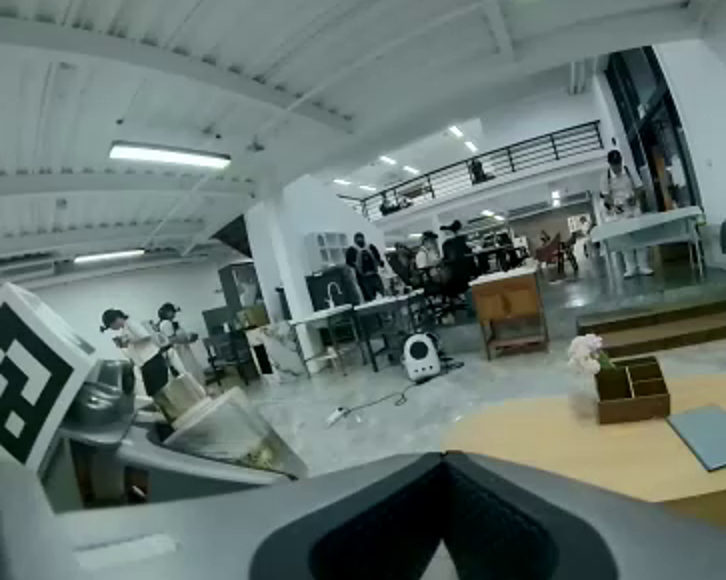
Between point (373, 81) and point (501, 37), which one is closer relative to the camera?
point (501, 37)

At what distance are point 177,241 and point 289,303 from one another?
9.051 feet

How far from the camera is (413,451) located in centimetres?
150.6

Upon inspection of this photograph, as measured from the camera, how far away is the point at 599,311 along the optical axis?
6.672ft

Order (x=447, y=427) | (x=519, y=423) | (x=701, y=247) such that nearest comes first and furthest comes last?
(x=519, y=423) → (x=447, y=427) → (x=701, y=247)

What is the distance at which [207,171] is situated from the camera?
3499mm

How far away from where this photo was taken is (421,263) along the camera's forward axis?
154.37 inches

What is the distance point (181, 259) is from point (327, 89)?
4.32 metres

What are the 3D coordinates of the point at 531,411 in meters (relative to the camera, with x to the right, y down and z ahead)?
(0.492, 0.370, 0.771)

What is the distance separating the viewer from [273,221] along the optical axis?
160.96 inches

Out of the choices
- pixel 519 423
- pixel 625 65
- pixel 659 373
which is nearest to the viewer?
pixel 659 373

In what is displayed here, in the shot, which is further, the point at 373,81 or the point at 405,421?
the point at 373,81

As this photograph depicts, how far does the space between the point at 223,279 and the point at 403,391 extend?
4221 millimetres

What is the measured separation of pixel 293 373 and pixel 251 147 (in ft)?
8.88

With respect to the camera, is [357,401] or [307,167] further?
[307,167]

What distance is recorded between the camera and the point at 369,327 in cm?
357.3

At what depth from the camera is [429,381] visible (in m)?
2.46

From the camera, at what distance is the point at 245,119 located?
2695 mm

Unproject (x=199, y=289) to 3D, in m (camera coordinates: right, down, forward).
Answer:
(-3.067, -0.040, 5.609)

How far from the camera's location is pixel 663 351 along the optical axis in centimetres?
135.9

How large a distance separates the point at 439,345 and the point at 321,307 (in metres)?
1.79

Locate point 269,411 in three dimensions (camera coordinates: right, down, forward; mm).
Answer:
(-972, 1180, 2945)

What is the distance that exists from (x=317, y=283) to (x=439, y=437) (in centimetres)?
286.5
